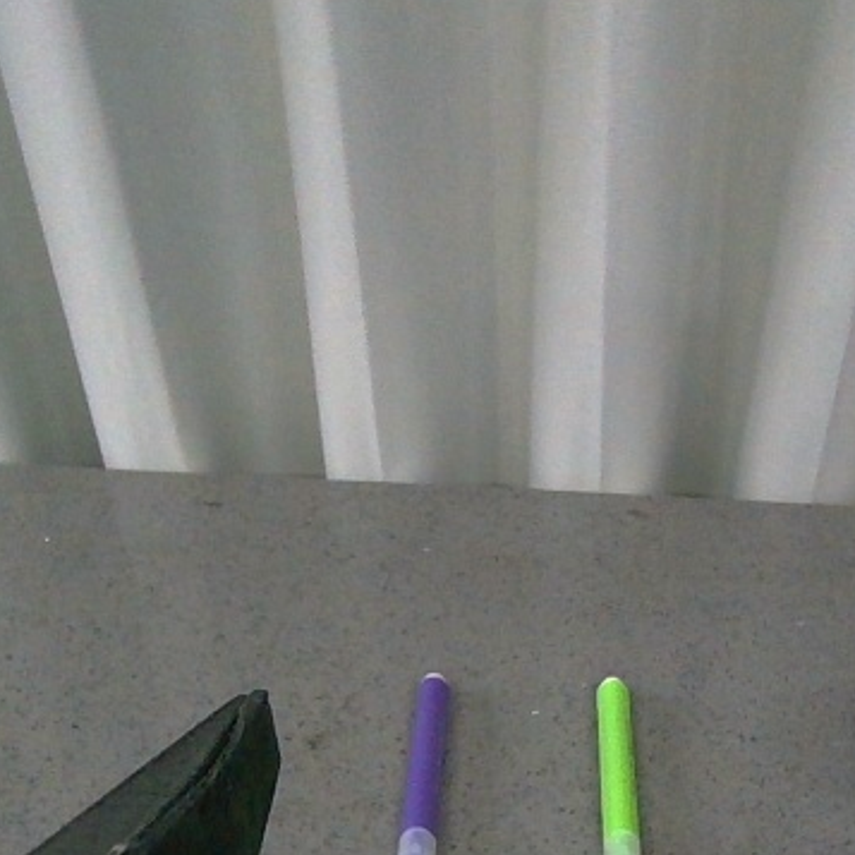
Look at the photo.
**How far do the arm's fingertips sit from the lime-green marker at (x=616, y=748) in cm? Round it.**
35 cm.

